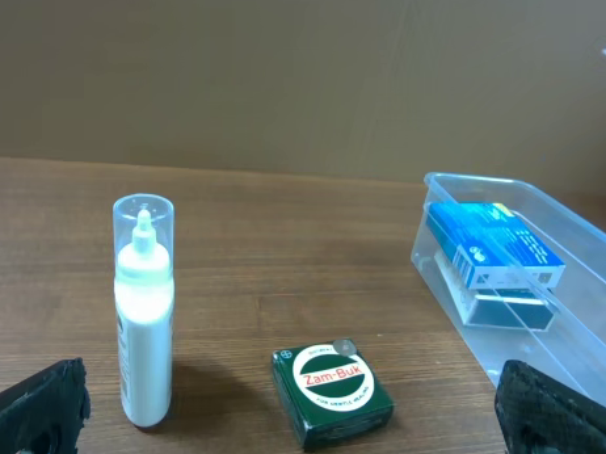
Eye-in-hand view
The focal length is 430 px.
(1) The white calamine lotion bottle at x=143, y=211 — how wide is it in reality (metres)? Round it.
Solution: Approximately 0.03 metres
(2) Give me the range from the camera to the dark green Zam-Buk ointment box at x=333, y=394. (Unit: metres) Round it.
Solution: Approximately 0.27 metres
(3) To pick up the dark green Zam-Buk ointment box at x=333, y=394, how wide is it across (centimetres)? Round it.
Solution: Approximately 6 centimetres
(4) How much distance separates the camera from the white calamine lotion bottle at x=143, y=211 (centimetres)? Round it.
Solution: Approximately 21 centimetres
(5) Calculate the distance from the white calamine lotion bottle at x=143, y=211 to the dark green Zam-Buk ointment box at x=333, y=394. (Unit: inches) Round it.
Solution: Approximately 7 inches
